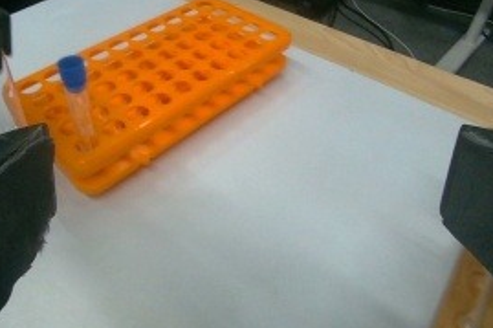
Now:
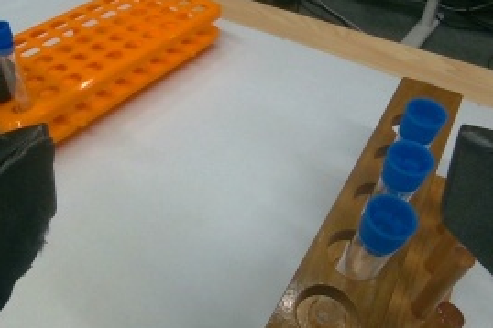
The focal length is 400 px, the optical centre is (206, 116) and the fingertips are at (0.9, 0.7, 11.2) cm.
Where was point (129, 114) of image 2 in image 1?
[191, 150]
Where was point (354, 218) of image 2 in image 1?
out of view
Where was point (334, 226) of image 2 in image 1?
out of view
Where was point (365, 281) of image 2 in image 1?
out of view
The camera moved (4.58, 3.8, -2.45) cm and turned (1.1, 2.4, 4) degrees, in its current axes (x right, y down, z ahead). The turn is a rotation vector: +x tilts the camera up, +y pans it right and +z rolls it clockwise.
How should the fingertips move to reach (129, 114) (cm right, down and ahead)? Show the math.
Same point in image 1: (191, 150)
Lens distortion: small
Corrected for the turn = (191, 150) rotated by (-1.1, -2.4, -4) degrees = (177, 159)
Shift in x = 177 - 129 = 48 px
Pixels from centre = 177 - 206 = -29 px
Depth = (focal length * move right - pixels from centre * move ahead) / shift = (400 * 4.58 - (-29) * (-2.45)) / 48 = (1832 - 71.05) / 48 = 1760.95 / 48 = 36.7 cm
Right of the camera = (x - centre x) * depth / focal length = (129 - 206) * 36.7 / 400 = -7.1 cm
Down from the camera = (y - centre y) * depth / focal length = (114 - 116) * 36.7 / 400 = -0.2 cm
From the fingertips = (right, down, depth) - fingertips = (-7.1, -0.2, 36.7) - (0.9, 0.7, 11.2) = (-8.0, -0.9, 25.5) cm
Would the fingertips close on that exact spot? no
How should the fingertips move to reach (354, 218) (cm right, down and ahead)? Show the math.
Same point in image 1: out of view, so can't triangulate
Depth ~ 17.5 cm
Right of the camera = (x - centre x) * depth / focal length = (354 - 206) * 17.5 / 400 = 6.5 cm
Down from the camera = (y - centre y) * depth / focal length = (218 - 116) * 17.5 / 400 = 4.5 cm
From the fingertips = (right, down, depth) - fingertips = (6.5, 4.5, 17.5) - (0.9, 0.7, 11.2) = (5.6, 3.8, 6.3) cm
Would the fingertips close on that exact spot? no
